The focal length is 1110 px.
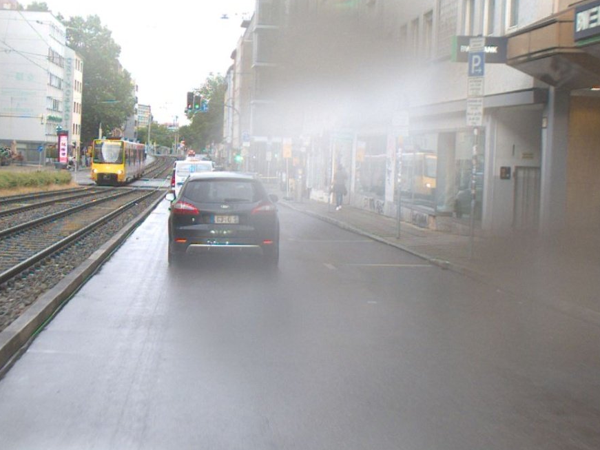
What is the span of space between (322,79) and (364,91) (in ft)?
48.2

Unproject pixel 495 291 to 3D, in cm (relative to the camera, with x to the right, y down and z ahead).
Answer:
(262, 85, 1523)

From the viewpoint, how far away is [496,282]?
16105 mm

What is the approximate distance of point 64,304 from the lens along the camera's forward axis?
12.4 m

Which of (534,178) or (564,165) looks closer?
(564,165)

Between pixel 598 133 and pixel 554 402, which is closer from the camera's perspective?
pixel 554 402

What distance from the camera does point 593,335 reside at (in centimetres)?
1091

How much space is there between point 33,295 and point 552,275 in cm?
737

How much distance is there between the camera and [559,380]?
855cm

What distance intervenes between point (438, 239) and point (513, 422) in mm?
17917

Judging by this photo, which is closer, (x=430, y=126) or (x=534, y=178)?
(x=534, y=178)

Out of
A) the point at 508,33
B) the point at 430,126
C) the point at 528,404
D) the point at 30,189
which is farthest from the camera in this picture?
the point at 30,189

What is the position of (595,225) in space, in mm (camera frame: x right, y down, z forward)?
(5429, -10, 20903)

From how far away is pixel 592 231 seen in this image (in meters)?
20.2

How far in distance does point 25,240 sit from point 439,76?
11.9 m

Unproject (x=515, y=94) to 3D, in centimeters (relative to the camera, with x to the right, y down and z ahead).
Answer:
(424, -245, 2214)

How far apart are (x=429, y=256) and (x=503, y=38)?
158 inches

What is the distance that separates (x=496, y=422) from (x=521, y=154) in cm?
1797

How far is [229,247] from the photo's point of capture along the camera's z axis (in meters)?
16.8

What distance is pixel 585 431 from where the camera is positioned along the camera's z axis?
6.81 meters

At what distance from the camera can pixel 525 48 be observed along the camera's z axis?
62.6 feet

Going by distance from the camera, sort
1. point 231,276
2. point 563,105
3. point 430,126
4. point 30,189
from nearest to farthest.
point 231,276 < point 563,105 < point 430,126 < point 30,189

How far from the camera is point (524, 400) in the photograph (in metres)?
7.74
